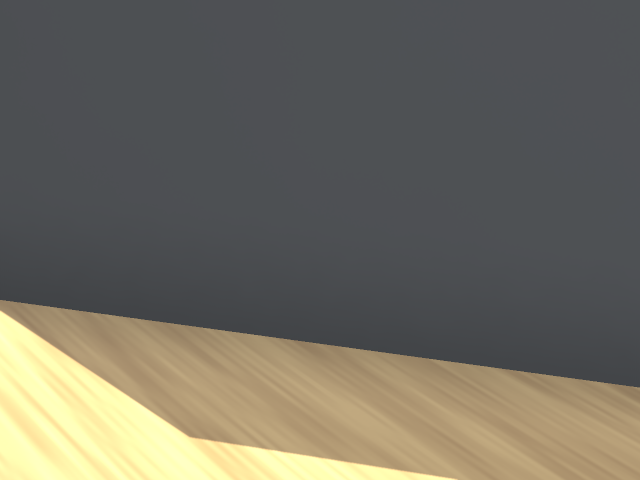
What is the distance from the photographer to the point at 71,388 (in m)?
0.432

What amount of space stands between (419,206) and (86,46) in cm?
11.3

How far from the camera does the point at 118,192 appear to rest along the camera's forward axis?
18.68 inches

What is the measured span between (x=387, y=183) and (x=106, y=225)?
9.3 centimetres

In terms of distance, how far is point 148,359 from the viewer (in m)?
0.453

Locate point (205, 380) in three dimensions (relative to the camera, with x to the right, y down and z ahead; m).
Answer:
(-0.033, 0.041, 0.440)

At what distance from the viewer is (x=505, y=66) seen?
427 millimetres

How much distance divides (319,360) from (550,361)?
68 millimetres

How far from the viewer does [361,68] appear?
17.32 inches

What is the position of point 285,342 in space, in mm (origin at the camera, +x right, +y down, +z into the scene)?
(-11, 32, 469)

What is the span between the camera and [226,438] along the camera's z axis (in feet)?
1.322

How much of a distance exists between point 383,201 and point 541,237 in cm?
4.8

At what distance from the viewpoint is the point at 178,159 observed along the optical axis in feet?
1.526

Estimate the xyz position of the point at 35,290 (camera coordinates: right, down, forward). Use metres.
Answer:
(-0.092, 0.016, 0.494)

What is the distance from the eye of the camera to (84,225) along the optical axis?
1.579 feet

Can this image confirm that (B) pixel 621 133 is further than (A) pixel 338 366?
No

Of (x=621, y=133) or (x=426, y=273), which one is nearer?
(x=621, y=133)

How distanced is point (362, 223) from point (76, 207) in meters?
0.093

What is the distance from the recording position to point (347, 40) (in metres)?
0.439
